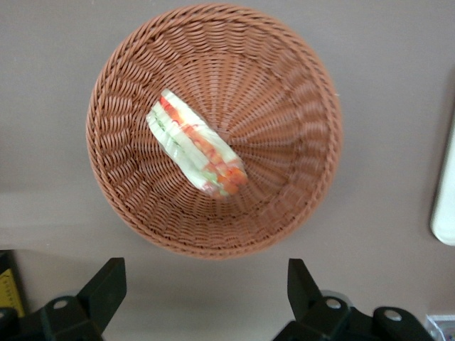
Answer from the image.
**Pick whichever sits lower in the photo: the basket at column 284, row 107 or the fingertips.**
the fingertips

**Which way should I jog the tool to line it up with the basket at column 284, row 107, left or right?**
right

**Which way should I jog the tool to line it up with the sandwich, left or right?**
left

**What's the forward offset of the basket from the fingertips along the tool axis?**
20.5 cm

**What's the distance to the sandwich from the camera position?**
26.2 cm

